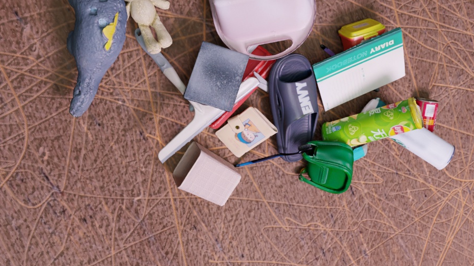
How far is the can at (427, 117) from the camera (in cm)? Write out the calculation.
Edges: (430, 99), (430, 132)
True span parallel to the image plane ~ 8.2 cm
Apparent span = 132 - 99 = 33 px
Focal length ~ 480 px
Depth = focal length * true span / apparent span = 480 * 8.2 / 33 = 119.3 cm
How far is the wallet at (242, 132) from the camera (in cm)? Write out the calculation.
Edges: (225, 145), (266, 117)
True span parallel to the image plane ~ 10.8 cm
Apparent span = sqrt((266 - 225)**2 + (145 - 117)**2) = 50 px
Depth = focal length * true span / apparent span = 480 * 10.8 / 50 = 103.7 cm
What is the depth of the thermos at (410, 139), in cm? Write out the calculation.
Edges: (365, 106), (450, 160)
True span parallel to the image plane ~ 23.7 cm
Apparent span = sqrt((450 - 365)**2 + (160 - 106)**2) = 101 px
Depth = focal length * true span / apparent span = 480 * 23.7 / 101 = 112.6 cm
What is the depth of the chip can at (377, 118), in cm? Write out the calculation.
Edges: (323, 140), (420, 111)
True span parallel to the image plane ~ 22.5 cm
Apparent span = sqrt((420 - 323)**2 + (140 - 111)**2) = 101 px
Depth = focal length * true span / apparent span = 480 * 22.5 / 101 = 106.9 cm
